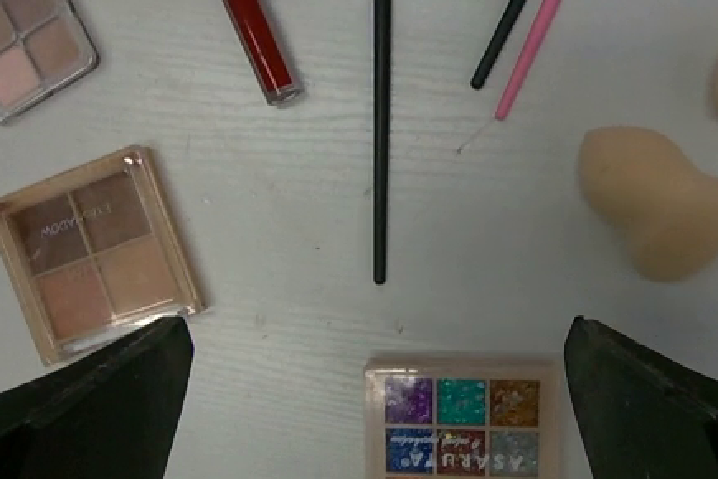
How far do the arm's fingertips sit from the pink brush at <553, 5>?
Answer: Around 140 mm
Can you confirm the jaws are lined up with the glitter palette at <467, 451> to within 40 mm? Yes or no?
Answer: No
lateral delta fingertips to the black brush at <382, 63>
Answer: Right 2 mm
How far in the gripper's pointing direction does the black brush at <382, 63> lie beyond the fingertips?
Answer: Around 117 mm
